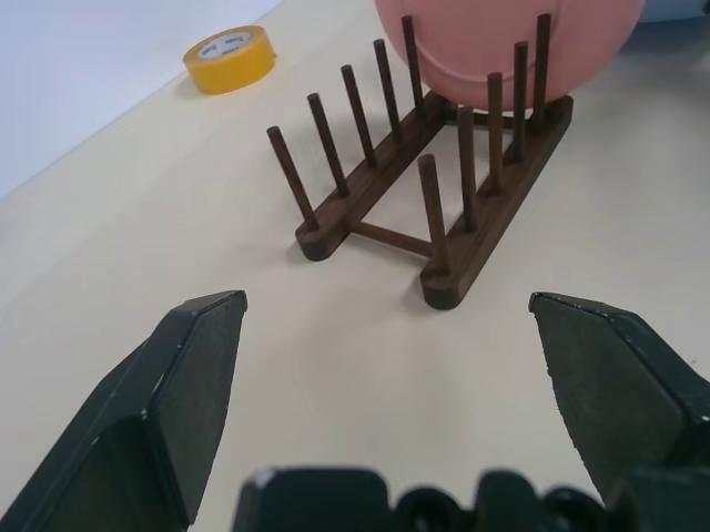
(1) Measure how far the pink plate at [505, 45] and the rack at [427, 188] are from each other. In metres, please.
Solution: about 0.137 m
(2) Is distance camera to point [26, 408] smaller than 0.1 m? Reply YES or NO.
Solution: NO
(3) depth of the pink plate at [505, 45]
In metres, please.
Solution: about 0.258 m
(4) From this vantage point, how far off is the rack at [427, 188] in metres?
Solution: about 0.185 m
